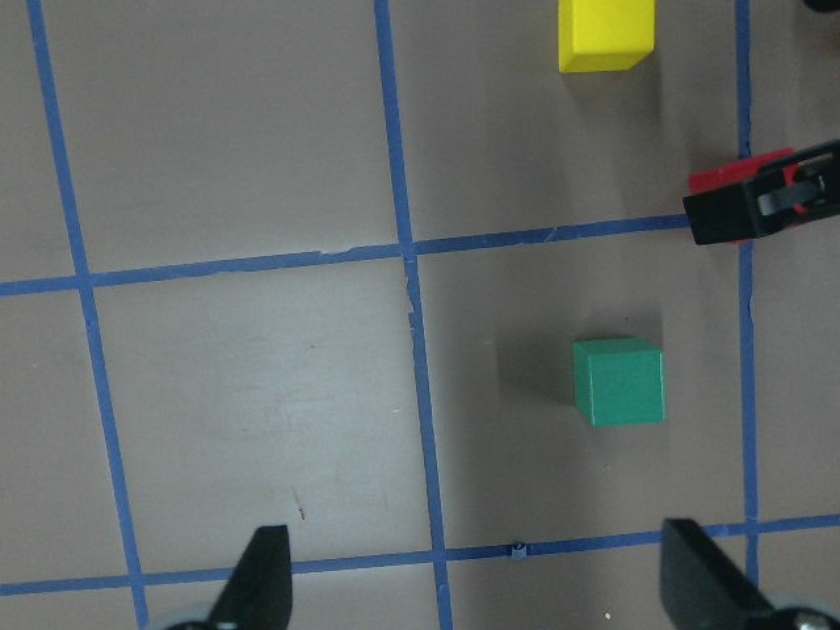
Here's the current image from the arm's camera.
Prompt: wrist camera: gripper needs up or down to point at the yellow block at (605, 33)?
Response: up

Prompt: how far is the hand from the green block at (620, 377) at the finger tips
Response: 0.267 m

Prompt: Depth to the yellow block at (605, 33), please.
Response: 0.369 m

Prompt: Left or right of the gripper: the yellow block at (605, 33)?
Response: right

